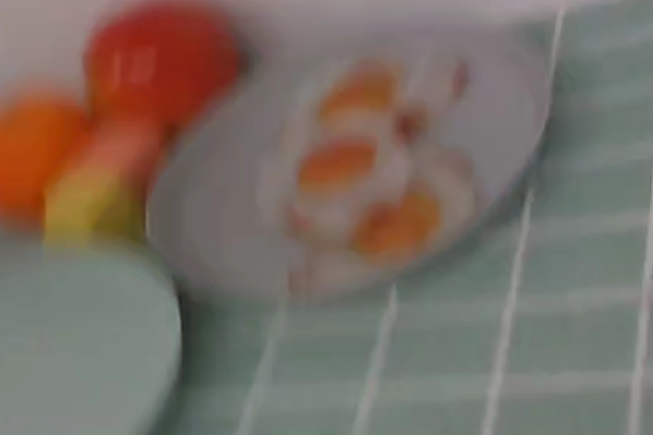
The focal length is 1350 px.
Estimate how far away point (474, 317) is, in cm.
49.3
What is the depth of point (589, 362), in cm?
45.6
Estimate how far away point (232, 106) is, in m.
0.638
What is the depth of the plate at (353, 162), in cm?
56.7
